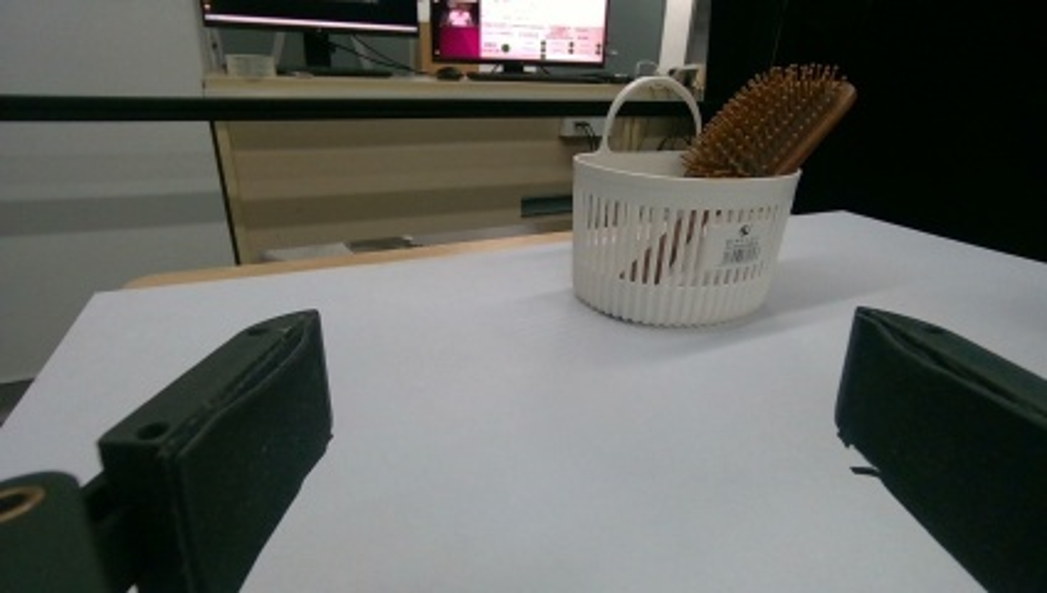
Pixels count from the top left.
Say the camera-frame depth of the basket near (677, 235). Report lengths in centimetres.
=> 33.4 cm.
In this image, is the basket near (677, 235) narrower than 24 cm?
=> yes
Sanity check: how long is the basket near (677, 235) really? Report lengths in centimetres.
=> close to 14.0 cm
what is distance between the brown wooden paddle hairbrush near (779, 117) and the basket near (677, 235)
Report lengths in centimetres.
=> approx 13.7 cm
